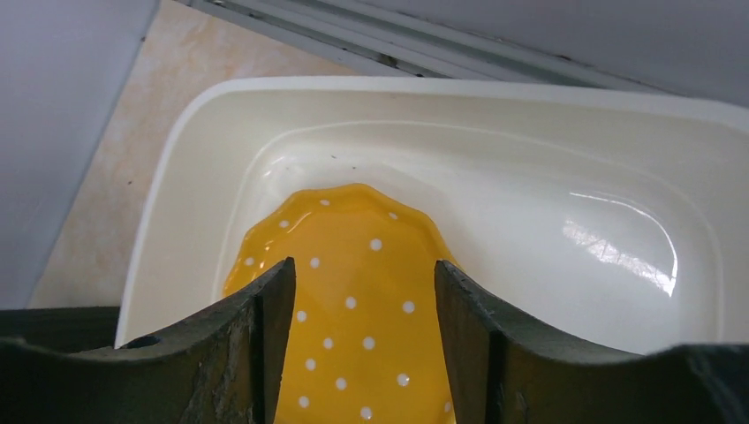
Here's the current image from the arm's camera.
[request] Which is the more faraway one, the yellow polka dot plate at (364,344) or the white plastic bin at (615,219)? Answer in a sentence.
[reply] In terms of distance to the camera, between the yellow polka dot plate at (364,344) and the white plastic bin at (615,219) the larger belongs to the yellow polka dot plate.
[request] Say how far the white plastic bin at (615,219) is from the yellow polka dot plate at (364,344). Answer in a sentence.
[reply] The Euclidean distance from the white plastic bin at (615,219) to the yellow polka dot plate at (364,344) measures 173 mm.
